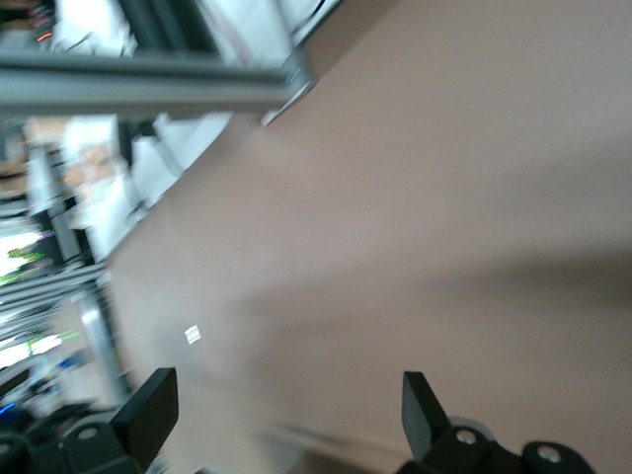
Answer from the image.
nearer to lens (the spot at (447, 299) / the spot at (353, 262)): the spot at (447, 299)
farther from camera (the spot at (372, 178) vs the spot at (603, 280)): the spot at (372, 178)
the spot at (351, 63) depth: 0.355 meters
